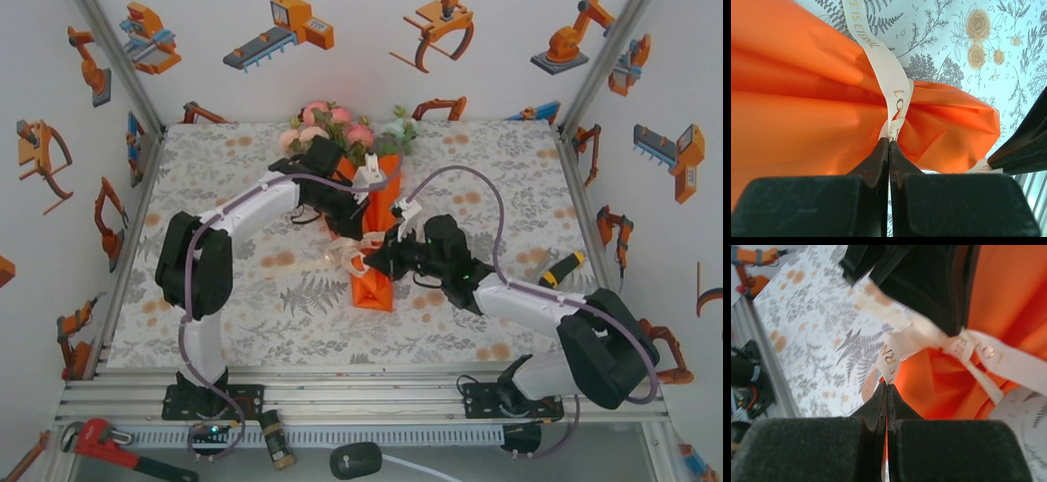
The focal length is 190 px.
> fingertips to the creased bouquet located at (805,109) under 4 cm?
no
